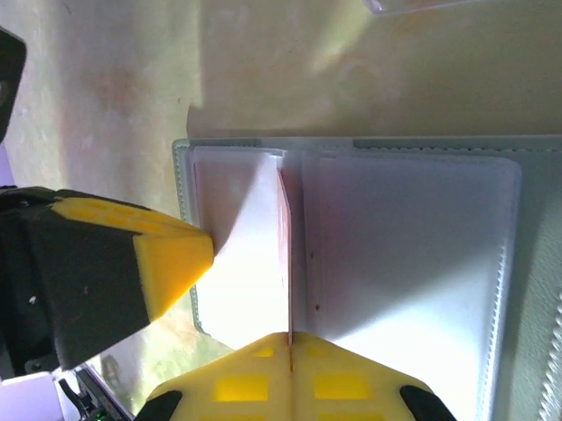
Which of the point at [123, 11] and the point at [41, 287] is at the greater distance from the camera?
The point at [123, 11].
Is the point at [310, 376] further back in the scene than the point at [170, 291]? Write 1 for yes and 0 for no.
0
What's the camera's distance to the point at [521, 328]?
82 mm.
